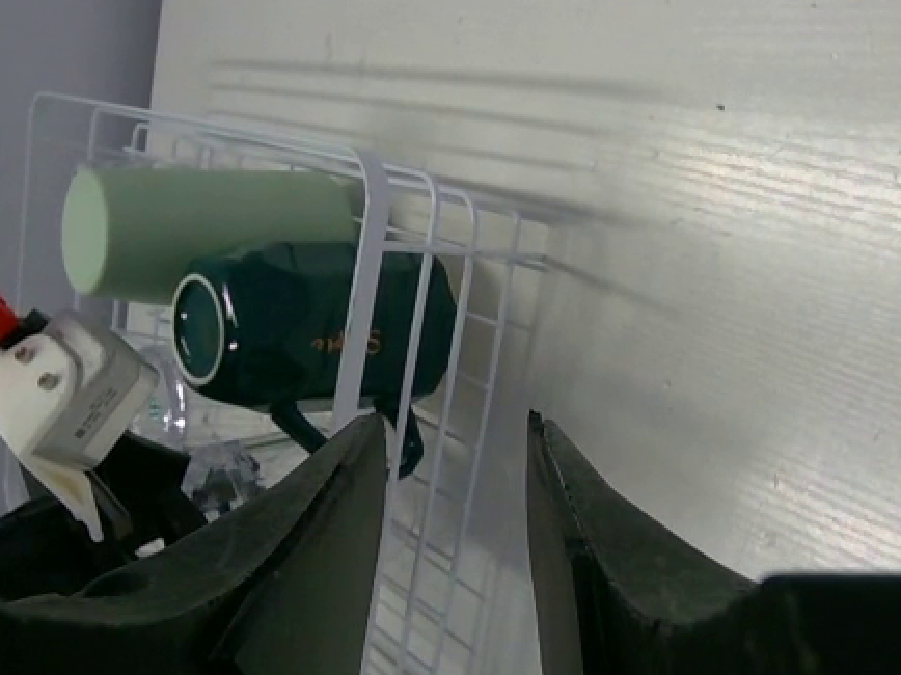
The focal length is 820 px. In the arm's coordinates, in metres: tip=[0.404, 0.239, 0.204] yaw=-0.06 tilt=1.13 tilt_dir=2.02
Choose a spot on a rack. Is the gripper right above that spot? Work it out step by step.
Rack: at (426, 617)
Where the gripper would land: (864, 399)
Gap right in the image ≈ -0.234 m
Gap up in the image ≈ -0.128 m
Image right, in the arm's axes = (cos(yaw), sin(yaw)) = (cos(-0.06), sin(-0.06)) = (0.998, -0.060)
Image up, in the arm's axes = (-sin(yaw), cos(yaw)) = (0.060, 0.998)
Move = gap right · image right + gap up · image up = -0.234 · (0.998, -0.060) + (-0.128) · (0.060, 0.998) = (-0.241, -0.114) m
Target = tip + move = (0.404, 0.239) + (-0.241, -0.114) = (0.163, 0.125) m
Length of the move = √((-0.241)² + (-0.114)²) = 0.267 m
Lined up (within 0.02 m)? 0.267 ≥ 0.02, so no
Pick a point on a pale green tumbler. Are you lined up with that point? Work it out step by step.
Pale green tumbler: at (140, 223)
Where the gripper would land: (864, 399)
Gap right in the image ≈ -0.264 m
Gap up in the image ≈ 0.075 m
Image right, in the arm's axes = (cos(yaw), sin(yaw)) = (cos(-0.06), sin(-0.06)) = (0.998, -0.060)
Image up, in the arm's axes = (-sin(yaw), cos(yaw)) = (0.060, 0.998)
Move = gap right · image right + gap up · image up = -0.264 · (0.998, -0.060) + 0.075 · (0.060, 0.998) = (-0.259, 0.091) m
Target = tip + move = (0.404, 0.239) + (-0.259, 0.091) = (0.145, 0.330) m
Length of the move = √((-0.259)² + 0.091²) = 0.275 m
Lined up (within 0.02 m)? 0.275 ≥ 0.02, so no
